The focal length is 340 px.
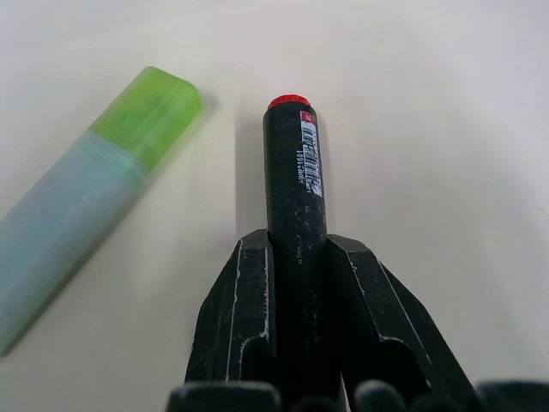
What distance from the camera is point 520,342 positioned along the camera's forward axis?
0.316 ft

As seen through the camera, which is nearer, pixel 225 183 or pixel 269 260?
pixel 269 260

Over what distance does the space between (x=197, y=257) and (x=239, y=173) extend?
34 millimetres

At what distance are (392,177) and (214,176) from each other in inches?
2.56

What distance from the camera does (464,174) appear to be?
12.3 centimetres

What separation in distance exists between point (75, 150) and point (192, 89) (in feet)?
0.151

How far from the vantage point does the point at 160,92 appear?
0.395 ft

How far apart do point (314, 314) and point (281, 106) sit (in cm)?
6.6

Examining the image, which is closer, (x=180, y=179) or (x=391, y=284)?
(x=391, y=284)

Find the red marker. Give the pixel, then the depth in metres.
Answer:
(292, 171), 0.099 metres

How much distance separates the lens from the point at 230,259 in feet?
0.261

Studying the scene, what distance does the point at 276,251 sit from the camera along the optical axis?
0.090 metres

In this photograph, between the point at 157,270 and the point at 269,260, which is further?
the point at 157,270

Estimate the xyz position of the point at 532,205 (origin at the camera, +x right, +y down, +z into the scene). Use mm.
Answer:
(91, -1, 116)

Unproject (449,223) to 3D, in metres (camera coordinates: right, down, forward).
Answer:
(0.061, 0.006, 0.115)

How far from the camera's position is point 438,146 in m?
0.128

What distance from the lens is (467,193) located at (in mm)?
120

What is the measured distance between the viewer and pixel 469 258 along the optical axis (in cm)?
10.9
